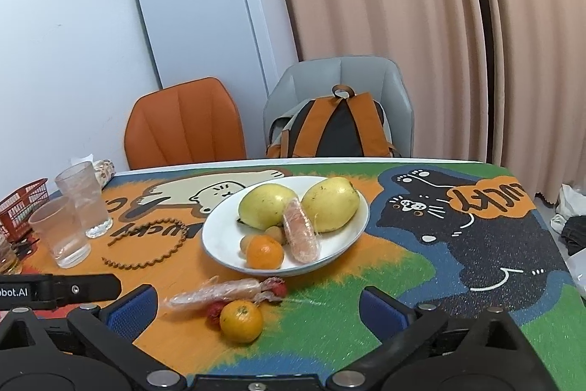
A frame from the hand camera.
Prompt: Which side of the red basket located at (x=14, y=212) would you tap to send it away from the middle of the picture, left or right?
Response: right

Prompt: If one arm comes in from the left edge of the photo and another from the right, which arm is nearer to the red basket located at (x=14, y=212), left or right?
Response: left

